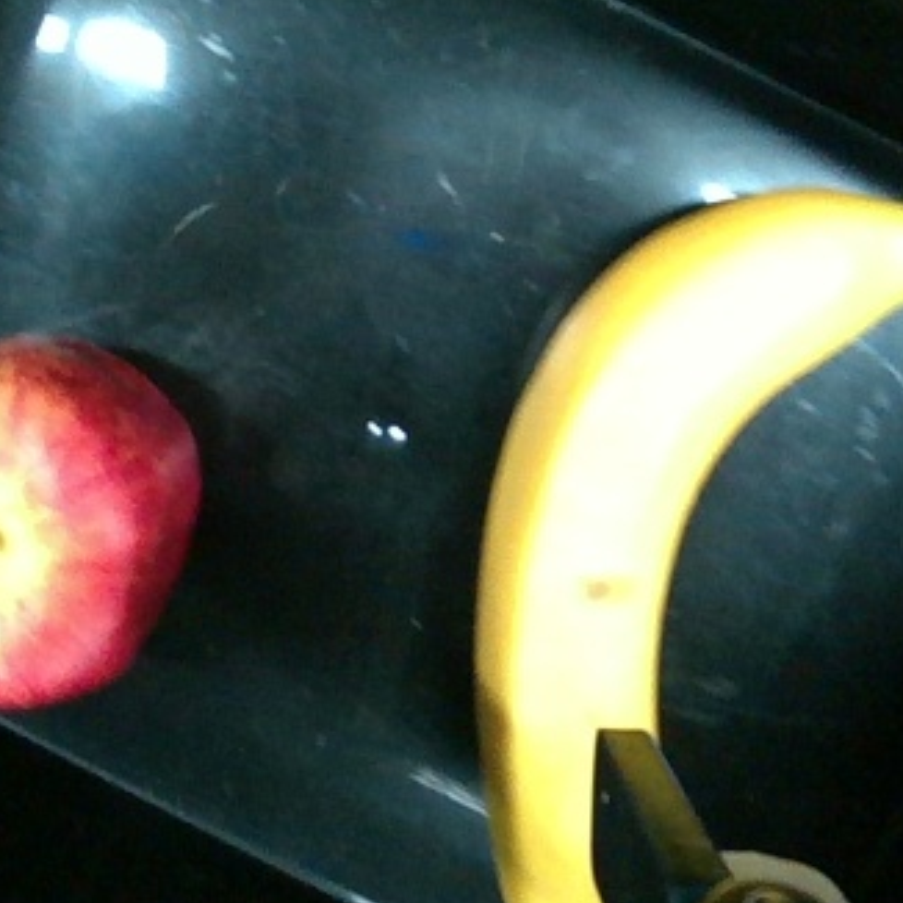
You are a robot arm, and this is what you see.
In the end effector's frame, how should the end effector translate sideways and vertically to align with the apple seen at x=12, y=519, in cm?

left: 4.9 cm; up: 3.5 cm

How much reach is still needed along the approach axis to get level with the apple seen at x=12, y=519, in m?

approx. 0.031 m

